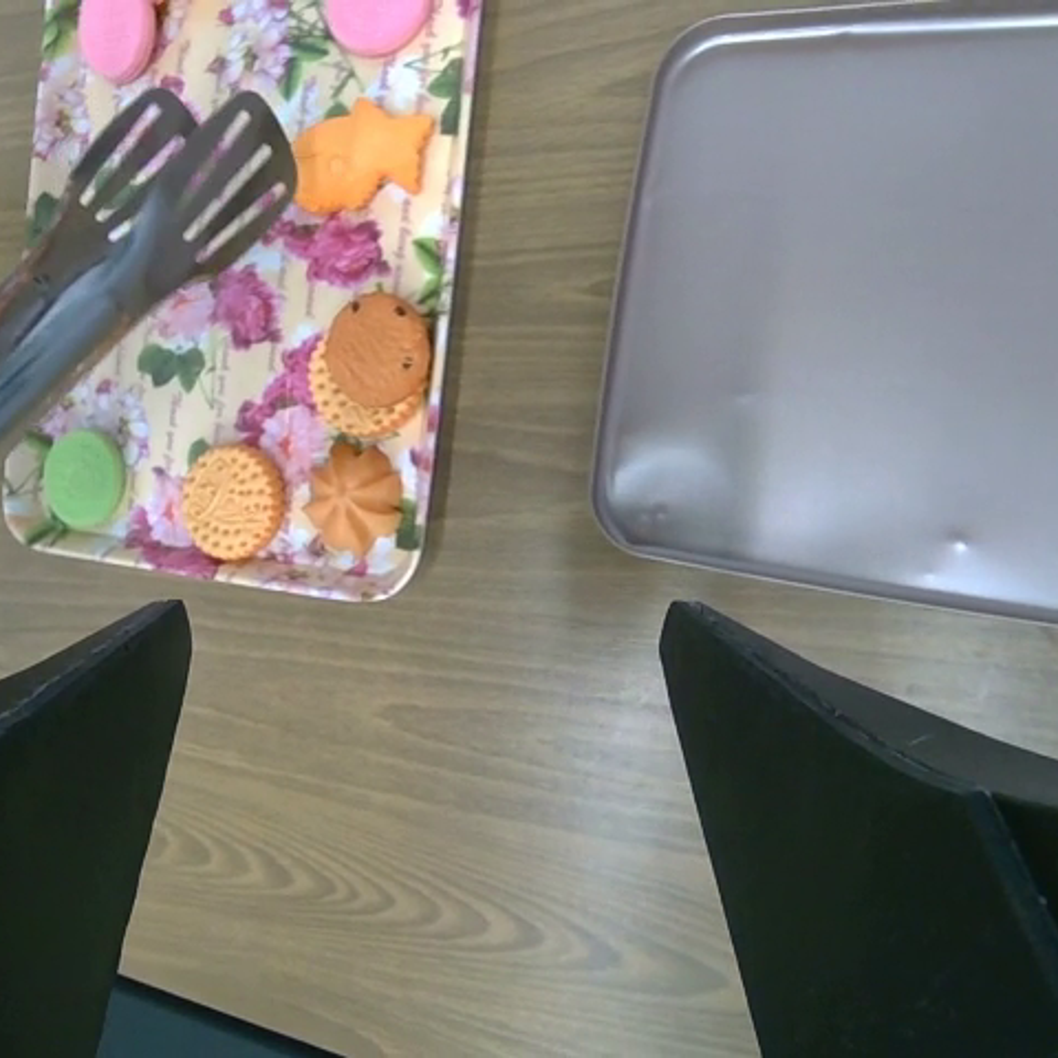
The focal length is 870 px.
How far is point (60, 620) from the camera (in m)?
0.409
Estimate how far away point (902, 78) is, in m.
0.269
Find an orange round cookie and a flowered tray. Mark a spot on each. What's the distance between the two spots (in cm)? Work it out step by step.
Orange round cookie: at (232, 486), depth ≈ 35.2 cm
Flowered tray: at (214, 373), depth ≈ 36.6 cm
Offset across the image ≈ 5.0 cm
Depth offset = 36.6 − 35.2 = 1.4 cm
Distance = √(offset across the image² + depth offset²) = √(5.0² + 1.4²) = 5.2 cm
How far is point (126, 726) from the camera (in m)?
0.119
